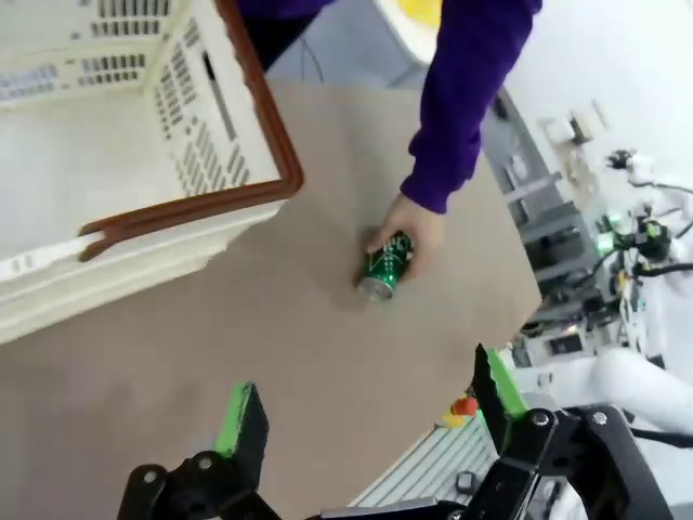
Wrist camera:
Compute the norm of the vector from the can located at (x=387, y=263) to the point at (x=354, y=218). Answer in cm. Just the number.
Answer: 10.3
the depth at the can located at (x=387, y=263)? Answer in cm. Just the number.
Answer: 51.7
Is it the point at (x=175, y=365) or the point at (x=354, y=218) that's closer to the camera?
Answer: point at (x=175, y=365)
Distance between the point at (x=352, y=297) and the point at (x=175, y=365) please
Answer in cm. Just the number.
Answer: 25.5
